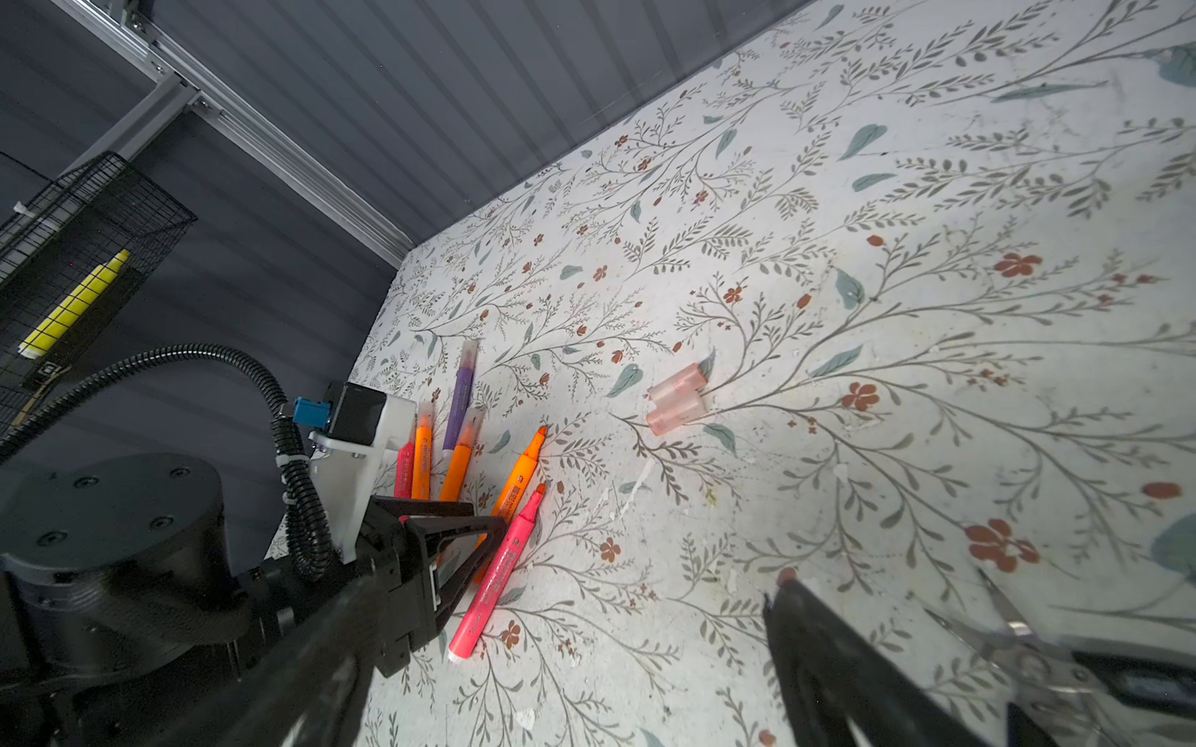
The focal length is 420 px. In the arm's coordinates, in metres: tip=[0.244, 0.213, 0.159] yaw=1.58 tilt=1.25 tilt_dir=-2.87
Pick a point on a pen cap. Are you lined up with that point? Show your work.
Pen cap: at (683, 408)
Where the gripper would land if it went straight down: (778, 673)
Error right in the image ~ -0.017 m
Error up in the image ~ 0.129 m
Image right, in the arm's axes = (cos(yaw), sin(yaw)) = (cos(1.58), sin(1.58)) = (-0.009, 1.000)
Image up, in the arm's axes = (-sin(yaw), cos(yaw)) = (-1.000, -0.009)
Move = error right * image right + error up * image up = -0.017 * (-0.009, 1.000) + 0.129 * (-1.000, -0.009) = (-0.129, -0.018) m
Target = tip + move = (0.244, 0.213) + (-0.129, -0.018) = (0.115, 0.195) m
Distance to move = sqrt((-0.129)**2 + (-0.018)**2) = 0.130 m
Lined up (within 0.02 m)? 0.130 >= 0.02, so no
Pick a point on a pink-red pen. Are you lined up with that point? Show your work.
Pink-red pen: at (496, 577)
Where the gripper would land if it went straight down: (778, 673)
Error right in the image ~ -0.169 m
Error up in the image ~ 0.059 m
Image right, in the arm's axes = (cos(yaw), sin(yaw)) = (cos(1.58), sin(1.58)) = (-0.009, 1.000)
Image up, in the arm's axes = (-sin(yaw), cos(yaw)) = (-1.000, -0.009)
Move = error right * image right + error up * image up = -0.169 * (-0.009, 1.000) + 0.059 * (-1.000, -0.009) = (-0.057, -0.170) m
Target = tip + move = (0.244, 0.213) + (-0.057, -0.170) = (0.187, 0.043) m
Distance to move = sqrt((-0.057)**2 + (-0.170)**2) = 0.179 m
Lined up (within 0.02 m)? 0.179 >= 0.02, so no
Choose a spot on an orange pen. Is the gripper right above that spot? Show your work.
Orange pen: at (471, 424)
Where the gripper would land if it went straight down: (778, 673)
Error right in the image ~ -0.224 m
Error up in the image ~ 0.193 m
Image right, in the arm's axes = (cos(yaw), sin(yaw)) = (cos(1.58), sin(1.58)) = (-0.009, 1.000)
Image up, in the arm's axes = (-sin(yaw), cos(yaw)) = (-1.000, -0.009)
Move = error right * image right + error up * image up = -0.224 * (-0.009, 1.000) + 0.193 * (-1.000, -0.009) = (-0.191, -0.226) m
Target = tip + move = (0.244, 0.213) + (-0.191, -0.226) = (0.053, -0.013) m
Distance to move = sqrt((-0.191)**2 + (-0.226)**2) = 0.296 m
Lined up (within 0.02 m)? 0.296 >= 0.02, so no
